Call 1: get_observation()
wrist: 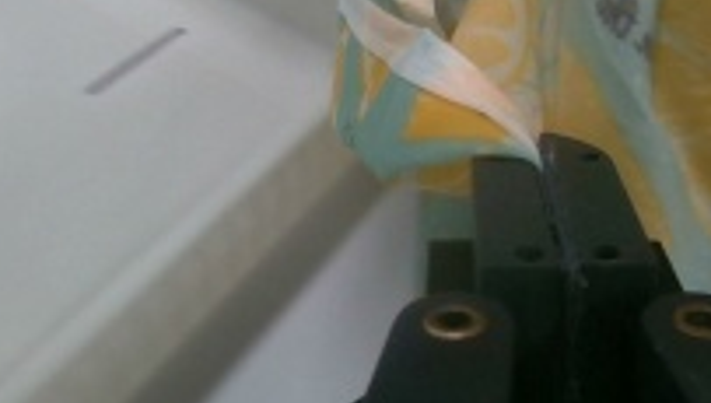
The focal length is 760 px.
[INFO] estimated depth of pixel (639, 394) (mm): 73
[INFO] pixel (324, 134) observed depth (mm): 169
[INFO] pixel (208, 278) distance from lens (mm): 162
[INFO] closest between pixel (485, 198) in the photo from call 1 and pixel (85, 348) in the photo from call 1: pixel (485, 198) in the photo from call 1
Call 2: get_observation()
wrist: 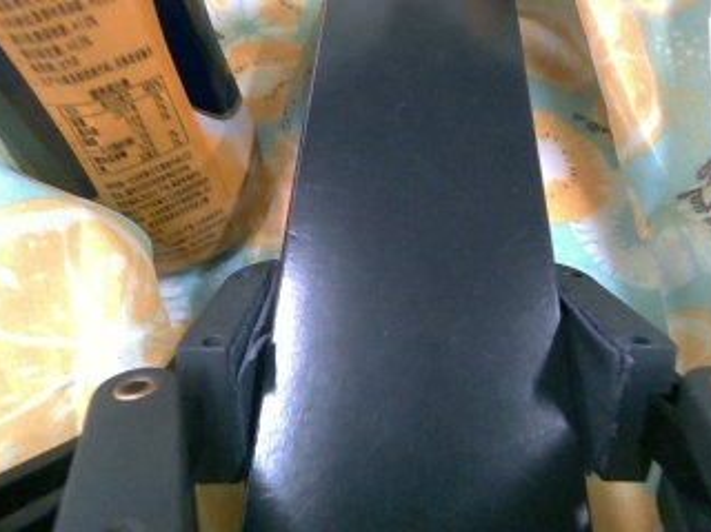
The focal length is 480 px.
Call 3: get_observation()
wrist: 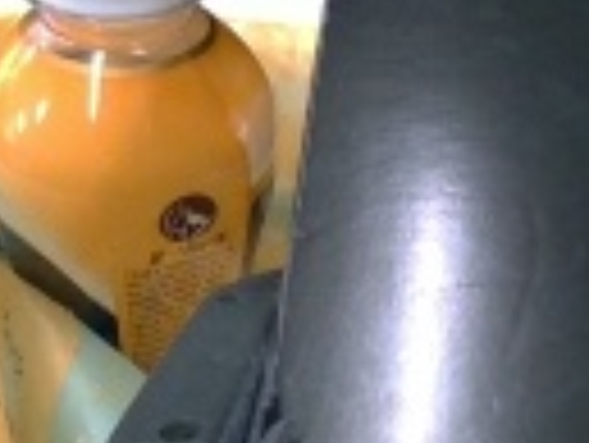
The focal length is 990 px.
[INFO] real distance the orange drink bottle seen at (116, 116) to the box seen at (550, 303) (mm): 117
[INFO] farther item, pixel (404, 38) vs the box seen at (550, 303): pixel (404, 38)
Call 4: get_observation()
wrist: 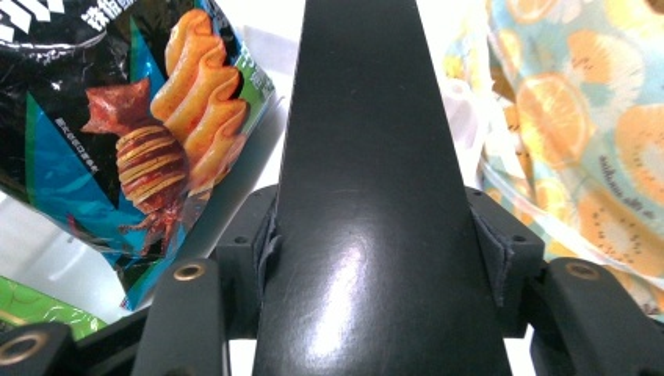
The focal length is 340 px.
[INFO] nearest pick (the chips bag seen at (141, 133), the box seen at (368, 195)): box
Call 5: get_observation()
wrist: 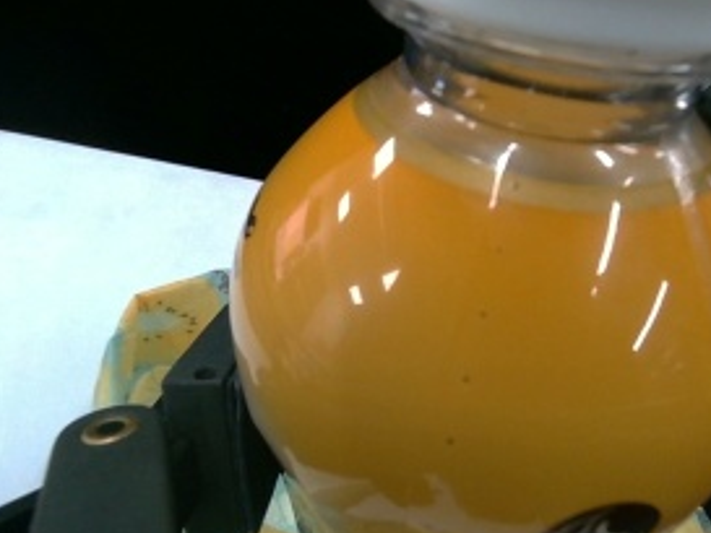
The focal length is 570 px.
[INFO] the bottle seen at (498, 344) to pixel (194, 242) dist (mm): 391
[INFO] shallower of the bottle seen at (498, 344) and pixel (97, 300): bottle seen at (498, 344)
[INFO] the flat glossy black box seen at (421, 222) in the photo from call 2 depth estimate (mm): 90
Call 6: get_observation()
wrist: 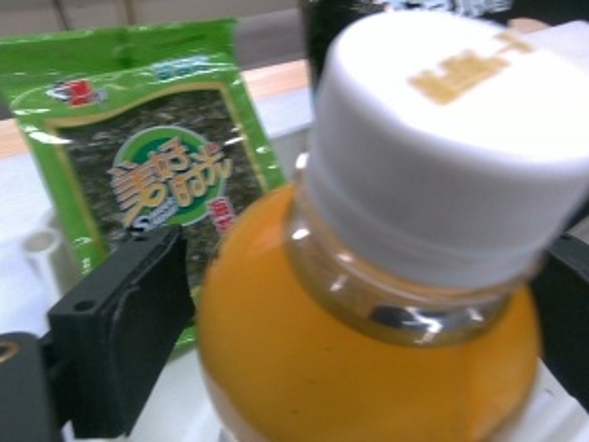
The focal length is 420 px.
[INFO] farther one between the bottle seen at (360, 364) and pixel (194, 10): pixel (194, 10)
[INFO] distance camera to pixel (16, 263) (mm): 218
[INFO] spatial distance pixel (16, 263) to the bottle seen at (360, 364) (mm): 221
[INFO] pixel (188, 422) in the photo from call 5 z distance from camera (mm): 76
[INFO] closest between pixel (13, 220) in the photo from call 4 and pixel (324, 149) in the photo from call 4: pixel (324, 149) in the photo from call 4
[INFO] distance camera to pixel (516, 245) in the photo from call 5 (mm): 50
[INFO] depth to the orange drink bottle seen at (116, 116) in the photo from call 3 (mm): 186
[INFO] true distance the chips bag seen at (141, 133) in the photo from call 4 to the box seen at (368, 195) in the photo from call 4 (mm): 99
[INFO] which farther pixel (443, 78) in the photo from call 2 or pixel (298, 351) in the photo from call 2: pixel (443, 78) in the photo from call 2
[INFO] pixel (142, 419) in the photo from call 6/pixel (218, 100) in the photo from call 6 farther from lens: pixel (218, 100) in the photo from call 6
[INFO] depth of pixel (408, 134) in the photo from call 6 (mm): 42
